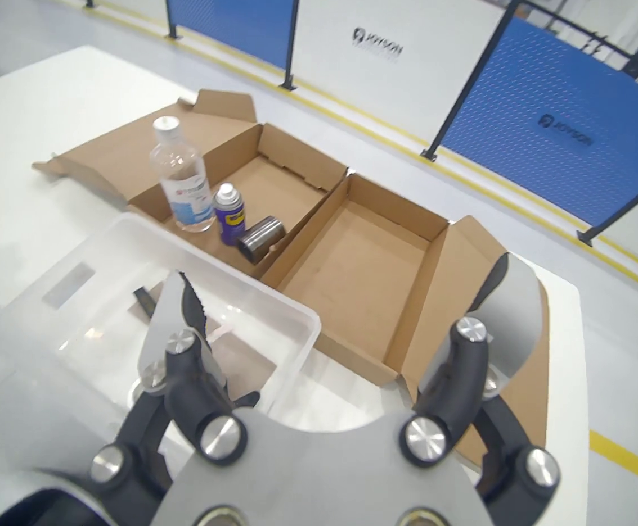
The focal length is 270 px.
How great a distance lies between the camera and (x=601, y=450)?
1.116 meters

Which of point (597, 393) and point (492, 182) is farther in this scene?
point (492, 182)

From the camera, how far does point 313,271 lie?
0.460 m

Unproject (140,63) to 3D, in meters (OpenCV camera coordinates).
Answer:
(-1.644, -1.837, 2.362)

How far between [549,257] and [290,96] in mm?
2534

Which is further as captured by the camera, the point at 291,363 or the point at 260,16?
the point at 260,16

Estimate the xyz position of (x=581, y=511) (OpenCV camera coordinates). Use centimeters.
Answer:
(36.6, 35.0, 32.1)

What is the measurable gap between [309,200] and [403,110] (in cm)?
212.1

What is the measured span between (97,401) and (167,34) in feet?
12.543

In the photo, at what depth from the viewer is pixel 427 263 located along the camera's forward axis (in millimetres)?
478

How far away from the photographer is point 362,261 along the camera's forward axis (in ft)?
1.609

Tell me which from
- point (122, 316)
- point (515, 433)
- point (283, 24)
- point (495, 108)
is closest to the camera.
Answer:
point (515, 433)

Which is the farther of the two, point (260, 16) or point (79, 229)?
point (260, 16)

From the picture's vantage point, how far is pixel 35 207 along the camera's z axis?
0.436m

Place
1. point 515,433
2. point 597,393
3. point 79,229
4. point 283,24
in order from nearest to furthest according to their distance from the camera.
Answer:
point 515,433 → point 79,229 → point 597,393 → point 283,24

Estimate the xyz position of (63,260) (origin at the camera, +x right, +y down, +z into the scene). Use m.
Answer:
(-0.290, -0.003, 0.299)

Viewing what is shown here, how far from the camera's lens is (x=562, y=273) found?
1745mm

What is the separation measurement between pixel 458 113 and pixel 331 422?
236.5 centimetres

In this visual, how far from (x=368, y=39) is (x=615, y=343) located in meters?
2.669

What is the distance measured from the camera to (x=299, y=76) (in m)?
2.434

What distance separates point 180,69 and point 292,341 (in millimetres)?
3043

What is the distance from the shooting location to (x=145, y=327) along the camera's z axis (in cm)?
36.7

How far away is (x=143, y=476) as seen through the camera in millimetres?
64
